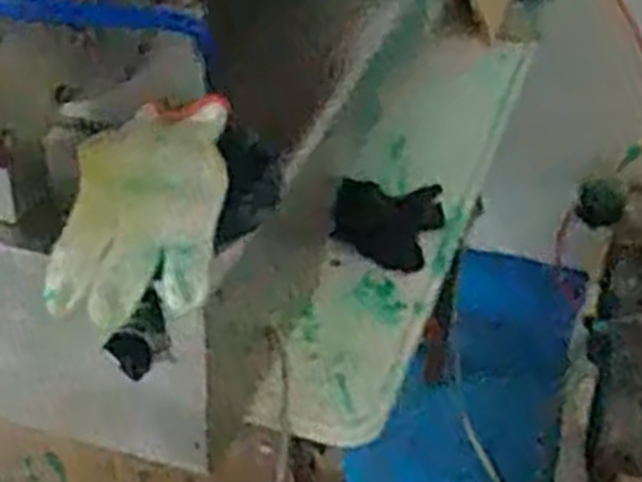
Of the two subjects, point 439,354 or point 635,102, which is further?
point 439,354

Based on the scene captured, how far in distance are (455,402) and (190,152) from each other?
115.1 cm

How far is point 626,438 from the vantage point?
45.47 inches

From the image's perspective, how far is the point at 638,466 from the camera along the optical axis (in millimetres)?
1153

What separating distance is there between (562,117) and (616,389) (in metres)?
0.476

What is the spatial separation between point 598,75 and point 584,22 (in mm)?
97

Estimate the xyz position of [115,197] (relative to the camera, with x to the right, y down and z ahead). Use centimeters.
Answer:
(-11.5, -2.4, 58.6)

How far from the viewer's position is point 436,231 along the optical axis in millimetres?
880

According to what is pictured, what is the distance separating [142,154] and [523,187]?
1.042m

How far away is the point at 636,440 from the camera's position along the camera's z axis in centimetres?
115.0

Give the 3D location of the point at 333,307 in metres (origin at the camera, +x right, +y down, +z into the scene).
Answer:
(0.009, 0.050, 0.792)

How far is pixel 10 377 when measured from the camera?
67.5 centimetres

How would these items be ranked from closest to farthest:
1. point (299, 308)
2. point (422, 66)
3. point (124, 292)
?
point (124, 292) < point (299, 308) < point (422, 66)

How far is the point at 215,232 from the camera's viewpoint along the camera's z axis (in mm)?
598

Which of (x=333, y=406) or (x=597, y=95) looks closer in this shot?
(x=333, y=406)

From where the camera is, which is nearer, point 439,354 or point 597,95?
point 597,95

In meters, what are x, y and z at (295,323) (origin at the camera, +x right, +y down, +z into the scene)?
(-0.019, 0.060, 0.765)

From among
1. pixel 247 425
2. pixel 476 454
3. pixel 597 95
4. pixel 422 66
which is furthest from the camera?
pixel 476 454

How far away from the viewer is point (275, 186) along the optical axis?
0.615m

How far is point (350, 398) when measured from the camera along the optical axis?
0.713m

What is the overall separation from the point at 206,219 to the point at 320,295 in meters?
0.221

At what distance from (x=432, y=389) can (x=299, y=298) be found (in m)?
0.957

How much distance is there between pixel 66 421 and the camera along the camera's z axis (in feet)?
2.235
